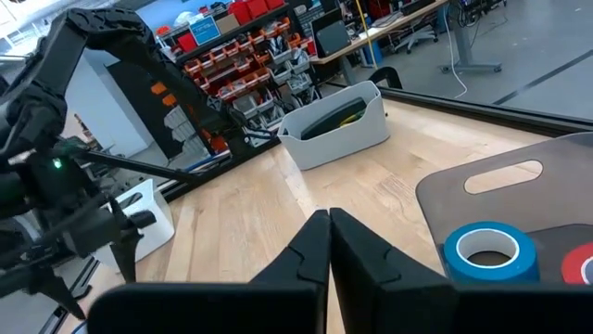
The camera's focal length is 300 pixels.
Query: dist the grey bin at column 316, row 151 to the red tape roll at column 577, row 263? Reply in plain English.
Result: A string stretched from the grey bin at column 316, row 151 to the red tape roll at column 577, row 263 would measure 38.4 centimetres.
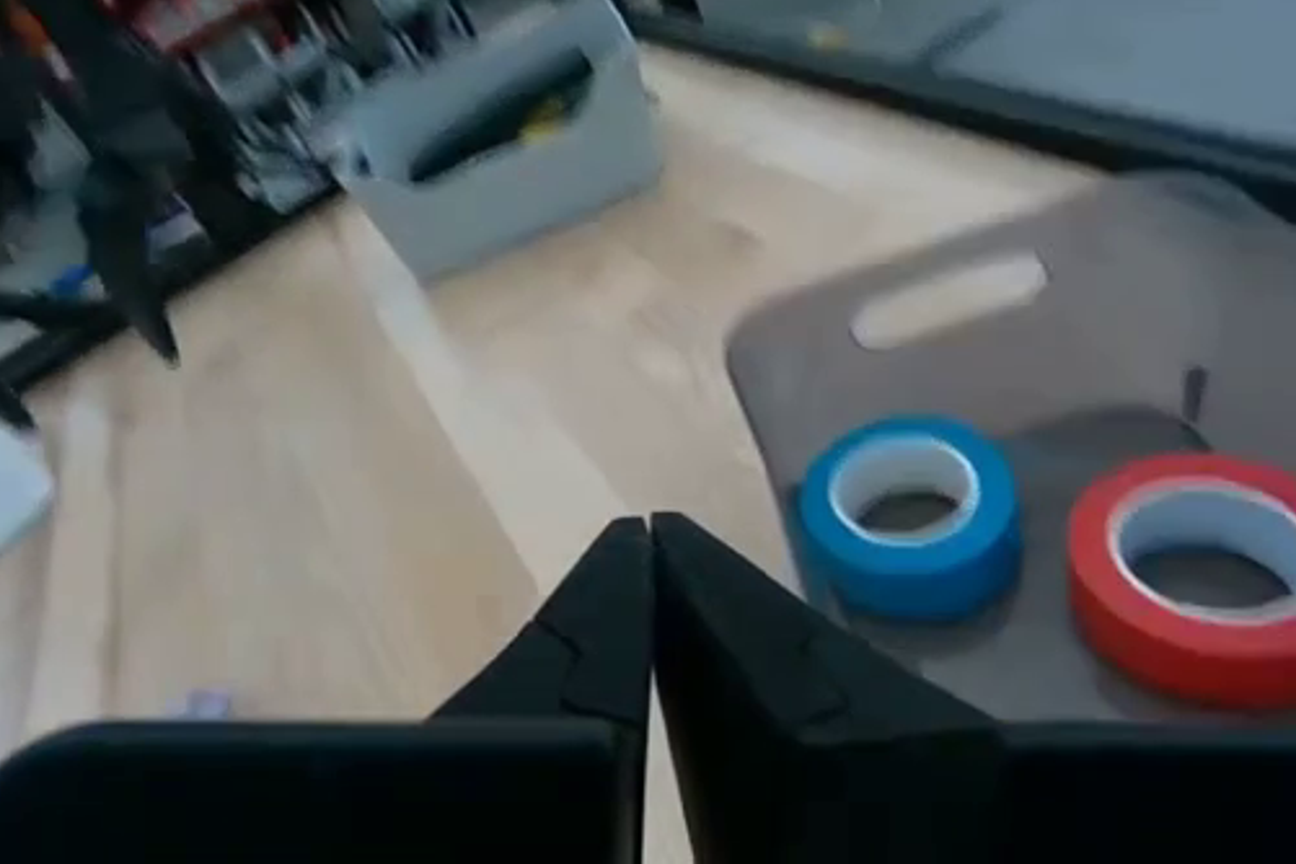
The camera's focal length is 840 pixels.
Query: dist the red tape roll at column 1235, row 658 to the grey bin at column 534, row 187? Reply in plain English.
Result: A string stretched from the red tape roll at column 1235, row 658 to the grey bin at column 534, row 187 would measure 40.3 centimetres.
